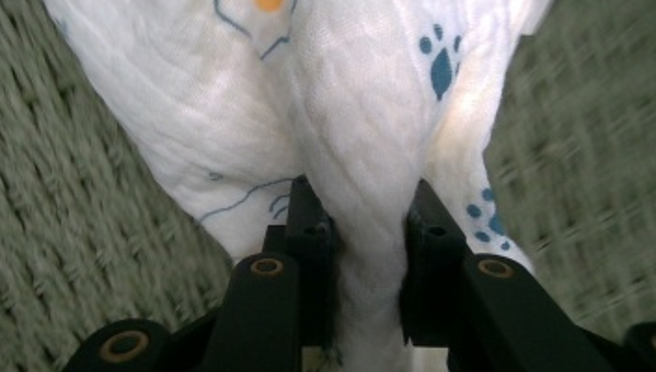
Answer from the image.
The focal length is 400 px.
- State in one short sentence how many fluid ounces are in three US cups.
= Three US cups hold 24 US fluid ounces.
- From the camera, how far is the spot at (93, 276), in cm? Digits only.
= 12.0
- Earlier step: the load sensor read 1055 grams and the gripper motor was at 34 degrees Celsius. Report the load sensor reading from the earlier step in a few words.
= 1055 grams
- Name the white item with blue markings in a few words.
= A printed cloth
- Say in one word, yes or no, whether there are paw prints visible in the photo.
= Yes
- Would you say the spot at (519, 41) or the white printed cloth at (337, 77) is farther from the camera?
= spot at (519, 41)
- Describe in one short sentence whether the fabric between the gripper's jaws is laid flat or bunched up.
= The fabric is bunched up between the jaws.
